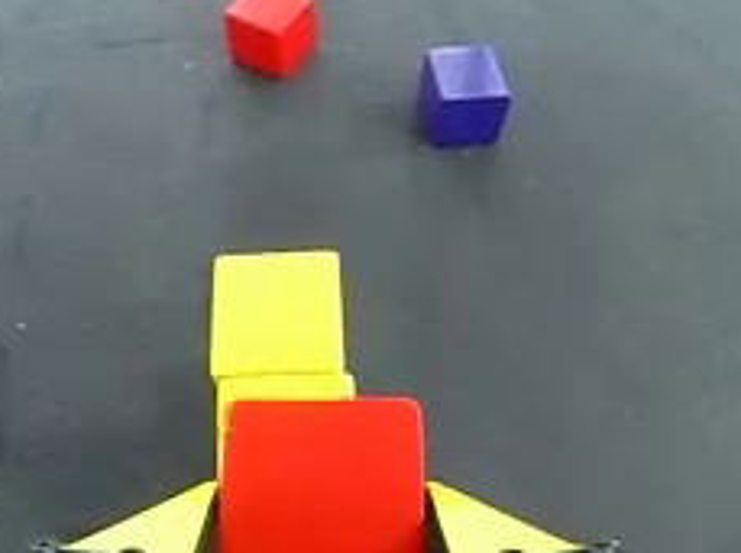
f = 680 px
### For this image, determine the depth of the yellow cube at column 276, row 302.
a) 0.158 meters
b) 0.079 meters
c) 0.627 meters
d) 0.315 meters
a

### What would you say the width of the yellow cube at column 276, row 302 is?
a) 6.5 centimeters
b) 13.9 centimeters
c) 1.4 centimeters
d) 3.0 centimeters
d

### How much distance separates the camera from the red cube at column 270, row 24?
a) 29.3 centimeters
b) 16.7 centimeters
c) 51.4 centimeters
a

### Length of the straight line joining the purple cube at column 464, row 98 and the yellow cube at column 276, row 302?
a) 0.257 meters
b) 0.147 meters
b

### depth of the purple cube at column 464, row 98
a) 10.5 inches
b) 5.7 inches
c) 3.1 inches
a

